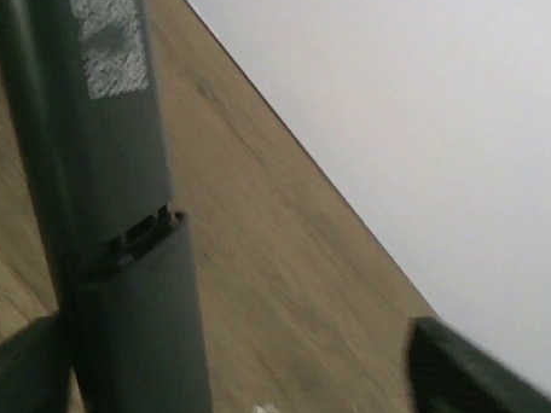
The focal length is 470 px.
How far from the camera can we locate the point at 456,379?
0.260 ft

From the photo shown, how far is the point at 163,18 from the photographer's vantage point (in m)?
0.498

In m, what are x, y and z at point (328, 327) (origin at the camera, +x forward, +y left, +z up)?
(0.427, -0.046, -0.107)

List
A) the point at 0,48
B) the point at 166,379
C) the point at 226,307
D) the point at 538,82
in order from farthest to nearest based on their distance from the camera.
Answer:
the point at 538,82 > the point at 226,307 > the point at 166,379 > the point at 0,48

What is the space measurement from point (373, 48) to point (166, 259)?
1.556 ft

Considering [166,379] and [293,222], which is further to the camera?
[293,222]

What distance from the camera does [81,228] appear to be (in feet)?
0.277

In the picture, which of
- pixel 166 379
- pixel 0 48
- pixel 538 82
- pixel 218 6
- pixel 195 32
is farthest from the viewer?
pixel 218 6

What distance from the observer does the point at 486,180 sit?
531mm

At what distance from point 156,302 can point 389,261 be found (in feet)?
1.646

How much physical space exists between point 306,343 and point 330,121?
11.16 inches

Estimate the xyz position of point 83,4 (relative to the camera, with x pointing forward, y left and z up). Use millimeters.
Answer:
(79, 34, 36)

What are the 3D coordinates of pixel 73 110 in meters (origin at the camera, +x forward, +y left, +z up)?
(0.079, 0.035, 0.017)

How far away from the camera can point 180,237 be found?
0.110 metres

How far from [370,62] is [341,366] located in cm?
48.9

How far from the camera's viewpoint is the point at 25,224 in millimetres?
274

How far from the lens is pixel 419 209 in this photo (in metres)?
0.577

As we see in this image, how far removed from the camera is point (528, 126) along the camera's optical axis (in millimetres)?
490

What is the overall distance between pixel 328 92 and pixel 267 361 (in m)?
0.332

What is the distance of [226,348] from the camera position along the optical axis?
33.6 cm

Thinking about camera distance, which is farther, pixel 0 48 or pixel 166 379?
pixel 166 379

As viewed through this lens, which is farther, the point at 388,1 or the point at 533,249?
the point at 533,249

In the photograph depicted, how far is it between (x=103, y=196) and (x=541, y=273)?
1.888 feet
